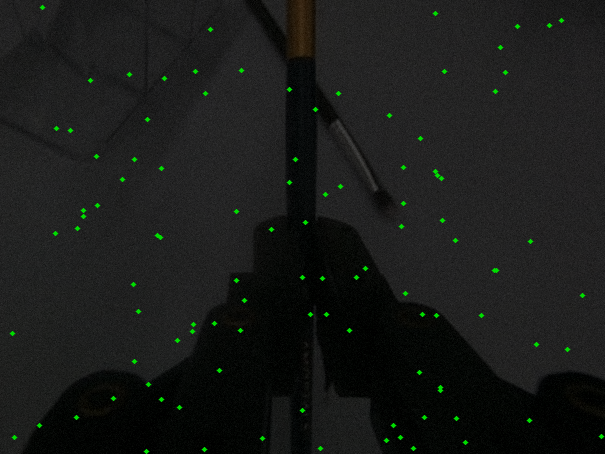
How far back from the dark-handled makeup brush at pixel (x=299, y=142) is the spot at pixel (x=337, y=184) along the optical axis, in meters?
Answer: approximately 0.095 meters
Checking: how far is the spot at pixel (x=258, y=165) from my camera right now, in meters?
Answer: approximately 0.179 meters
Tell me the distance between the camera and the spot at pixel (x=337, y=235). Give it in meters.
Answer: approximately 0.087 meters
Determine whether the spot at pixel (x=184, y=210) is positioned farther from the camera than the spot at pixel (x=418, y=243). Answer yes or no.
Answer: no
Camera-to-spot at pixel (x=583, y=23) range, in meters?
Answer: approximately 0.344 meters
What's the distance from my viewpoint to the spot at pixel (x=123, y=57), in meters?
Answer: approximately 0.138 meters
